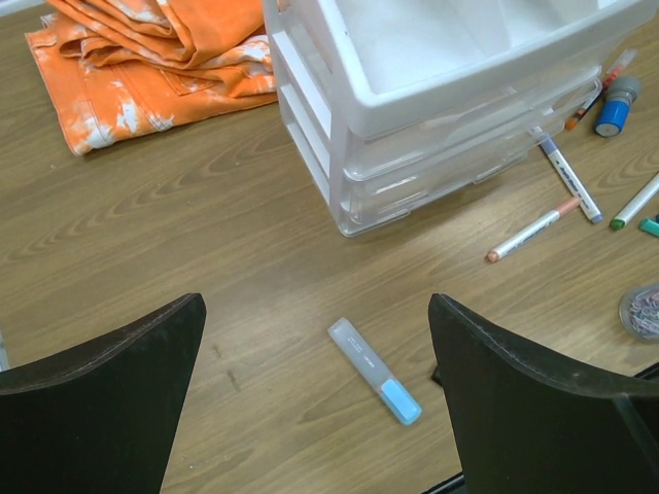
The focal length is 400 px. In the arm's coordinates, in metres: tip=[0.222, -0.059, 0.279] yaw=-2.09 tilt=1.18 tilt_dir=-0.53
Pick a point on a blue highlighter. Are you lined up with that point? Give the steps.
Blue highlighter: at (346, 337)
Where the gripper would land if lowered vertically: (322, 349)
Error right in the image ≈ 0.023 m
Error up in the image ≈ 0.011 m
Image right, in the arm's axes = (cos(yaw), sin(yaw)) = (cos(-2.09), sin(-2.09)) = (-0.496, -0.868)
Image up, in the arm's axes = (-sin(yaw), cos(yaw)) = (0.868, -0.496)
Move = error right · image right + error up · image up = 0.023 · (-0.496, -0.868) + 0.011 · (0.868, -0.496) = (-0.002, -0.025) m
Target = tip + move = (0.222, -0.059) + (-0.002, -0.025) = (0.220, -0.084) m
Length of the move = √((-0.002)² + (-0.025)²) = 0.025 m
Lined up (within 0.02 m)? 0.025 ≥ 0.02, so no
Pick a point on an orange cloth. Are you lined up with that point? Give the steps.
Orange cloth: at (131, 67)
Where the gripper would land if lowered vertically: (322, 349)
Error right in the image ≈ -0.220 m
Error up in the image ≈ 0.312 m
Image right, in the arm's axes = (cos(yaw), sin(yaw)) = (cos(-2.09), sin(-2.09)) = (-0.496, -0.868)
Image up, in the arm's axes = (-sin(yaw), cos(yaw)) = (0.868, -0.496)
Move = error right · image right + error up · image up = -0.220 · (-0.496, -0.868) + 0.312 · (0.868, -0.496) = (0.380, 0.036) m
Target = tip + move = (0.222, -0.059) + (0.380, 0.036) = (0.602, -0.023) m
Length of the move = √(0.380² + 0.036²) = 0.382 m
Lined up (within 0.02 m)? 0.382 ≥ 0.02, so no
